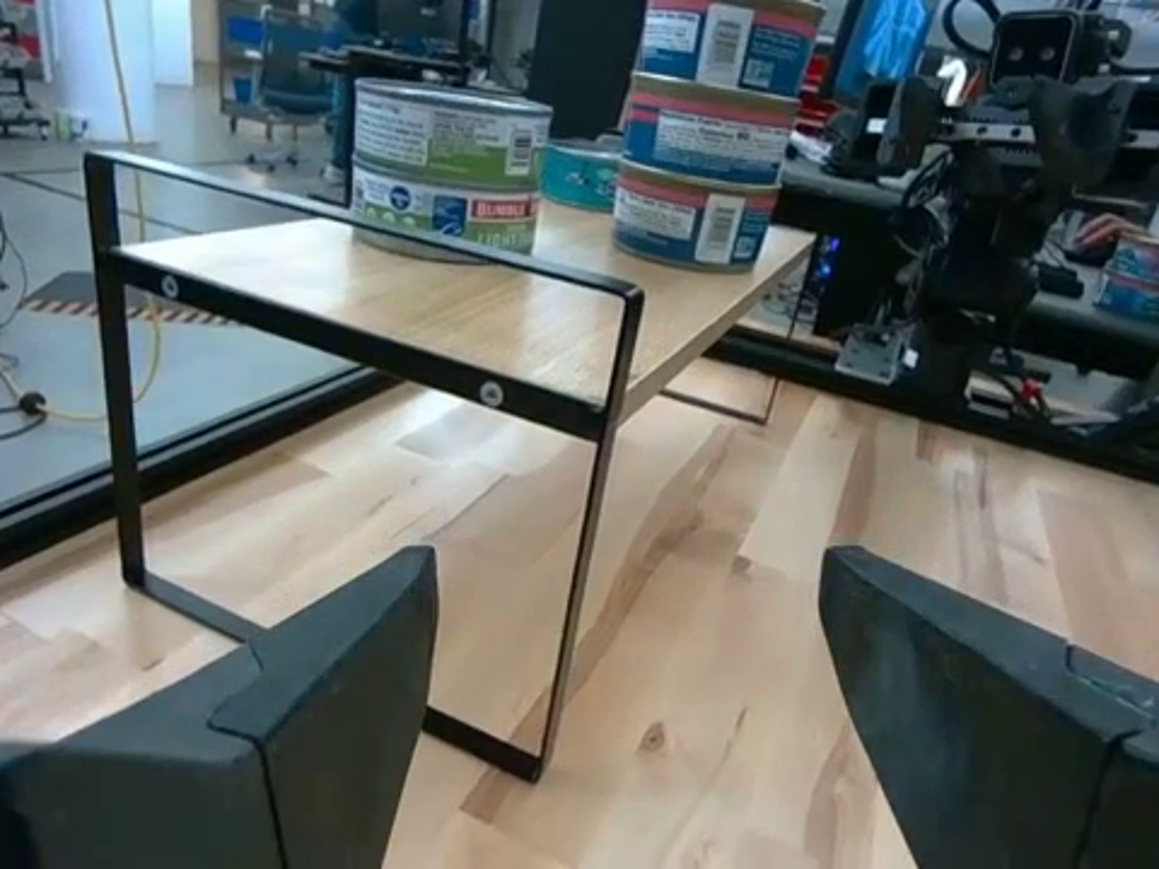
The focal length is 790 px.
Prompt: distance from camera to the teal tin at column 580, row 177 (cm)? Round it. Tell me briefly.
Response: Measured from the camera, the teal tin at column 580, row 177 is 50cm away.

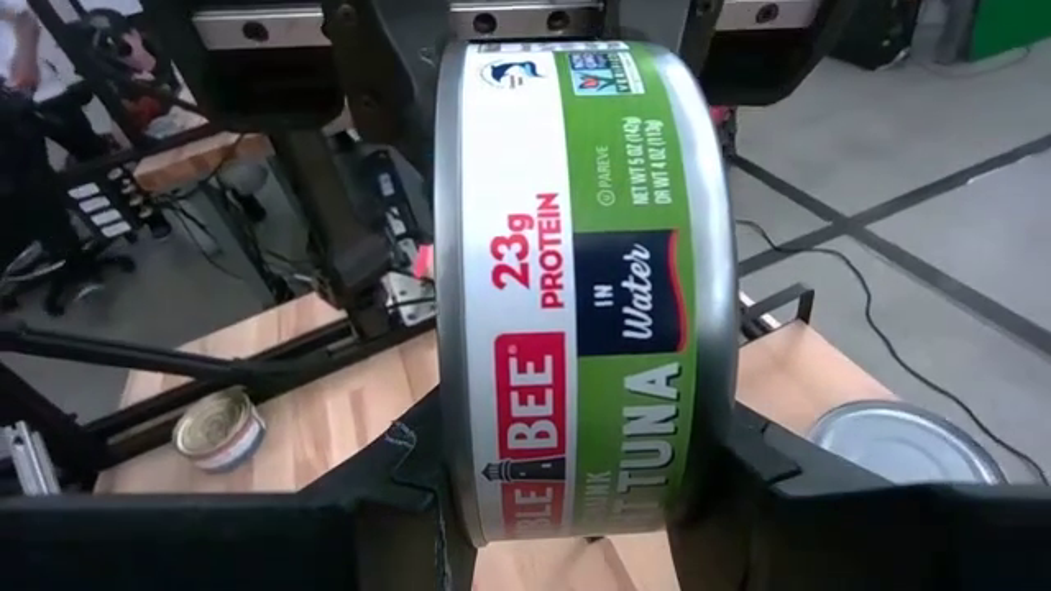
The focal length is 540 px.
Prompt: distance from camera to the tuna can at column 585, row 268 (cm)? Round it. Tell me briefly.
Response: Measured from the camera, the tuna can at column 585, row 268 is 6cm away.

